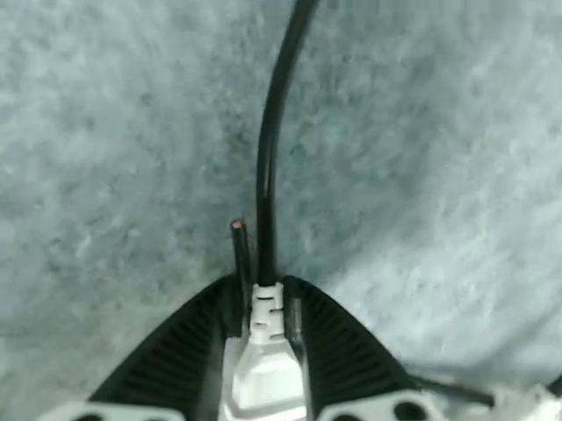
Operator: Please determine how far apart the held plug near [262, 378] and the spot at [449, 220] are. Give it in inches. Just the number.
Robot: 2.9
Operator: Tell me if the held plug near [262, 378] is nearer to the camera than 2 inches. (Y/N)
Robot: N.
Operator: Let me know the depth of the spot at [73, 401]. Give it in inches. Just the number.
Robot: 4.8
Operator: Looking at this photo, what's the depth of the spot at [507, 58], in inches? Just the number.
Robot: 4.4
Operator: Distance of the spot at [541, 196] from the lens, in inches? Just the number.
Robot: 4.9
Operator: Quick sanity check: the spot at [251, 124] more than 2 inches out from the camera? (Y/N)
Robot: Y.
